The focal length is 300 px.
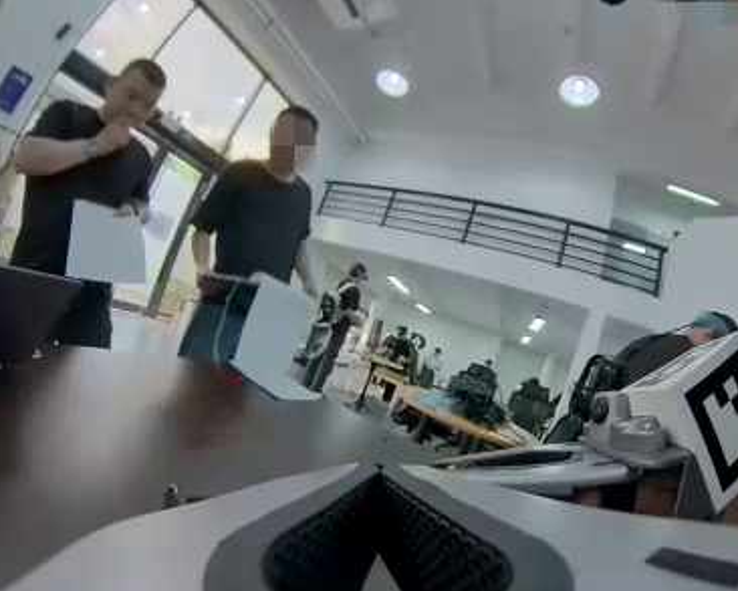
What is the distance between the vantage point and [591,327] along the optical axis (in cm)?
345.8

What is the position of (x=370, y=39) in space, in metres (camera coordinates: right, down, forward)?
(0.002, -4.183, 4.202)

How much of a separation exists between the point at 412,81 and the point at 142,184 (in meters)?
5.368

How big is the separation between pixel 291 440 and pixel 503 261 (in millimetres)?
4269

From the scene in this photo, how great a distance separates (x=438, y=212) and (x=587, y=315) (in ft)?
9.063

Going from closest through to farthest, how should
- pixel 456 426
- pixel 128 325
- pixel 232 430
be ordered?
1. pixel 232 430
2. pixel 456 426
3. pixel 128 325

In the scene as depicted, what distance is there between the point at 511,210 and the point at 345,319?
3104 millimetres

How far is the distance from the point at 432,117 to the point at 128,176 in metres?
5.748

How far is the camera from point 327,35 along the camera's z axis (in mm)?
4206

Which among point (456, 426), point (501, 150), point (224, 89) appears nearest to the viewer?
point (456, 426)

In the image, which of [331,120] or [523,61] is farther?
[331,120]

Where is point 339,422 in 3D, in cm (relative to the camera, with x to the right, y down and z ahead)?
(-8.7, 37.5, 85.1)

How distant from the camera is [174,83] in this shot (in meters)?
3.129

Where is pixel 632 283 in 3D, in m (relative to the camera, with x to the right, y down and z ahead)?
(3.757, -0.232, 3.557)

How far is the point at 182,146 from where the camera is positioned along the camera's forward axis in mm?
3539

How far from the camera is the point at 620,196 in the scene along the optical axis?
4250 mm

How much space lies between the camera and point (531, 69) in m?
3.705

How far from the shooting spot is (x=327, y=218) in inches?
220.20

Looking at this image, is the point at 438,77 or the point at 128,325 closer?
the point at 128,325

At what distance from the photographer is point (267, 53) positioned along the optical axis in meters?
3.940

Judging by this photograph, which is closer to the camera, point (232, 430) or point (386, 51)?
point (232, 430)

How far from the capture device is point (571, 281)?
375.6cm

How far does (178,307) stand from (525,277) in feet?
16.503
